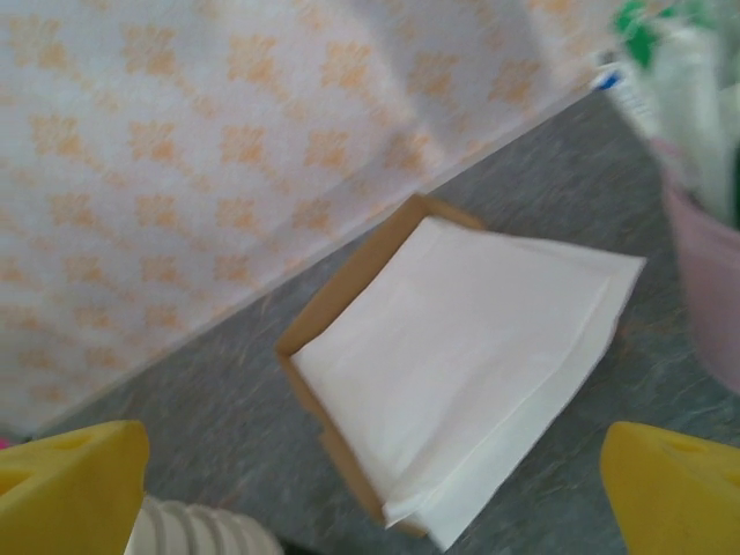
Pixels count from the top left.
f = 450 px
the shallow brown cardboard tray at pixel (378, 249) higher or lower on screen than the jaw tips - higher
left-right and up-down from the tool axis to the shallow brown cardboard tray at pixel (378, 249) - 0.004 m right, then 0.105 m down
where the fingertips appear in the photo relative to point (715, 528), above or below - above
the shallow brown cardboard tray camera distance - 0.457 m
